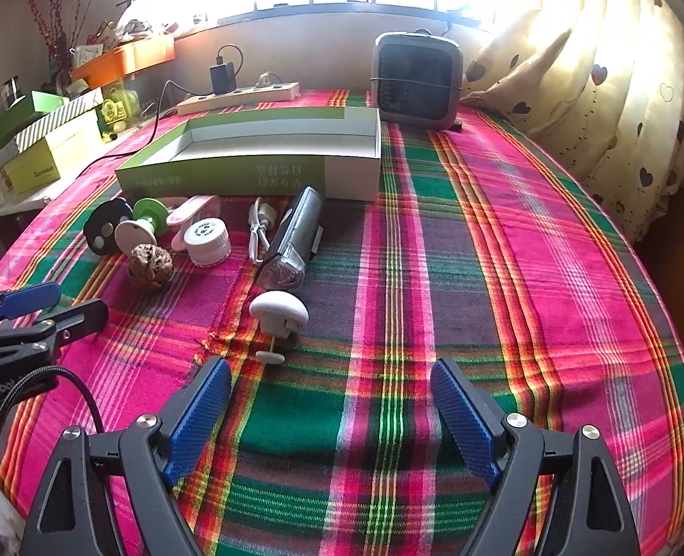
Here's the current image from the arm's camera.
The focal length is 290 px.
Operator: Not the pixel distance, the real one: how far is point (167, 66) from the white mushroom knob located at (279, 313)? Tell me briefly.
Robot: Estimated: 81.2 cm.
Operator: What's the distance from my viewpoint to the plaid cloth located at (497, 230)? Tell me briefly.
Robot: Close to 19.6 cm.
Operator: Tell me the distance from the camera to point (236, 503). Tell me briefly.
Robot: Estimated at 8.0 cm.
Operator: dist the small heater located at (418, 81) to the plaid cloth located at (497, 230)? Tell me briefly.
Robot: roughly 23.8 cm
